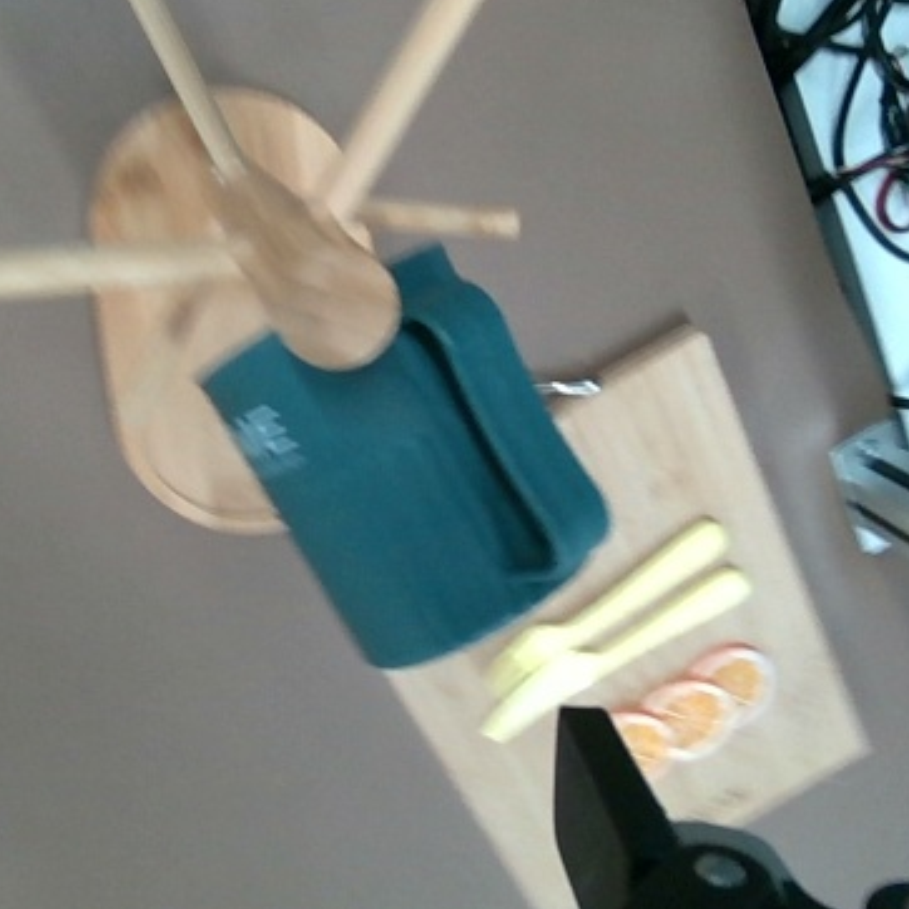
To bring the fingertips to the cutting board near (659, 440), the gripper must move 0.19 metres right, 0.01 metres up and 0.36 metres forward.
